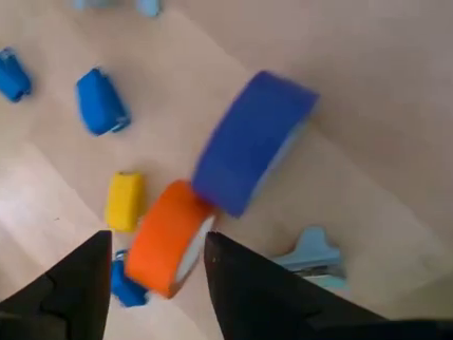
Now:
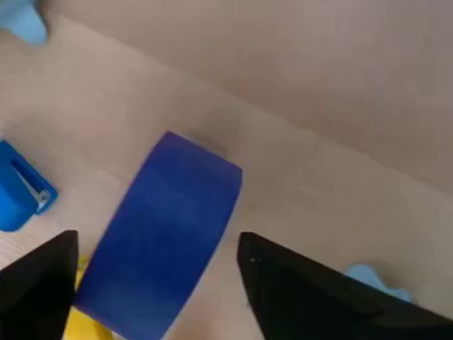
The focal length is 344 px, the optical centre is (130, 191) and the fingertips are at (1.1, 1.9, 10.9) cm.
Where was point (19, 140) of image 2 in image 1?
[119, 78]
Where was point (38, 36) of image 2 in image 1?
[151, 11]
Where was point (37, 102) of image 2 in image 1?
[138, 56]
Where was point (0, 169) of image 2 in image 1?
[101, 94]
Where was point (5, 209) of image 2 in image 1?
[96, 121]
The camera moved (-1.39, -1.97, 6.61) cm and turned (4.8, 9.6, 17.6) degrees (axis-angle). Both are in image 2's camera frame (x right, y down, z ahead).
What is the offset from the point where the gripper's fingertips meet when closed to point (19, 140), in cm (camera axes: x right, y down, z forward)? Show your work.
Same point in image 1: (119, 78)
Lens distortion: small
Without the rotation = (119, 78) rotated by (-4.8, -9.6, -17.6) degrees = (32, 124)
Shift in y = 124 - 140 = -16 px
Pixels from centre = 124 - 191 = -67 px
Depth = (focal length * move down - pixels from centre * move ahead) / shift = (344 * (-1.97) - (-67) * 6.61) / (-16) = (-677.68 - (-442.87)) / (-16) = -234.81 / (-16) = 14.7 cm
Right of the camera = (x - centre x) * depth / focal length = (19 - 130) * 14.7 / 344 = -4.7 cm
Down from the camera = (y - centre y) * depth / focal length = (140 - 191) * 14.7 / 344 = -2.2 cm
Offset = (right, down, depth) - fingertips = (-4.7, -2.2, 14.7) - (1.1, 1.9, 10.9) = (-5.8, -4.1, 3.8) cm
Between the fingers? no
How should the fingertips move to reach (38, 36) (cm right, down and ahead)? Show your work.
Same point in image 1: (151, 11)
Lens distortion: small
Without the rotation = (151, 11) rotated by (-4.8, -9.6, -17.6) degrees = (44, 54)
Shift in y = 54 - 36 = 18 px
Pixels from centre = 54 - 191 = -137 px
Depth = (focal length * move down - pixels from centre * move ahead) / shift = (344 * (-1.97) - (-137) * 6.61) / 18 = (-677.68 - (-905.57)) / 18 = 227.89 / 18 = 12.7 cm
Right of the camera = (x - centre x) * depth / focal length = (38 - 130) * 12.7 / 344 = -3.4 cm
Down from the camera = (y - centre y) * depth / focal length = (36 - 191) * 12.7 / 344 = -5.7 cm
Offset = (right, down, depth) - fingertips = (-3.4, -5.7, 12.7) - (1.1, 1.9, 10.9) = (-4.5, -7.6, 1.8) cm
Between the fingers? no
